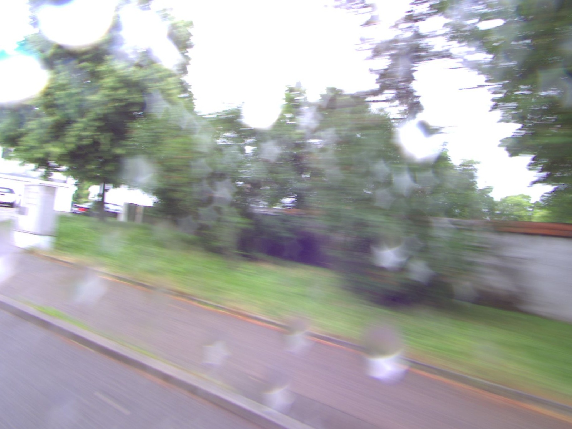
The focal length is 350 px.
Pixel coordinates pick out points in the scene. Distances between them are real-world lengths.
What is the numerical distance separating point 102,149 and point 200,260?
17.1 feet

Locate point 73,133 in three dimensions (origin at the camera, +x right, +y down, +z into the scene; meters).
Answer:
(-6.13, -2.26, 10.53)

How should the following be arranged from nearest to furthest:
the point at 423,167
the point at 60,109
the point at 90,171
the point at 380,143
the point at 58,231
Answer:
the point at 380,143 < the point at 423,167 < the point at 58,231 < the point at 60,109 < the point at 90,171

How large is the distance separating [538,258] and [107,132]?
38.5ft

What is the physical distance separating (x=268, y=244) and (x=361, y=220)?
7724mm

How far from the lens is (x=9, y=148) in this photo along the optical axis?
1203 cm

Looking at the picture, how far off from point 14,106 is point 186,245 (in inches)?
282

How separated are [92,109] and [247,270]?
23.8 feet

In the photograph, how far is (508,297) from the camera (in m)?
7.00

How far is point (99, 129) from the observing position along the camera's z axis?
35.3 ft

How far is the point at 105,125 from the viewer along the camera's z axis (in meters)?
11.0

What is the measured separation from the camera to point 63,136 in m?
10.5

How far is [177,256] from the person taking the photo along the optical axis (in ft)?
28.2

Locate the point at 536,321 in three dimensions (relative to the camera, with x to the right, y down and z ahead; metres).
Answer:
(4.45, 1.83, 6.04)

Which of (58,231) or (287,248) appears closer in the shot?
(58,231)

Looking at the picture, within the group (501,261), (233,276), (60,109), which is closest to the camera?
(233,276)

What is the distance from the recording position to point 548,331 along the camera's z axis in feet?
17.9

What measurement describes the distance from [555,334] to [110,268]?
25.5ft

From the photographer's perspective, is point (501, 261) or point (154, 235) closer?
point (501, 261)

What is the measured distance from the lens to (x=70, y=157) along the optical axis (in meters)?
10.8

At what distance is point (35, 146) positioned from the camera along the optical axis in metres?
10.6

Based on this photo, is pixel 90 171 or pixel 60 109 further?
pixel 90 171

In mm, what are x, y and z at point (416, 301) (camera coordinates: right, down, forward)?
(2380, 1516, 6275)
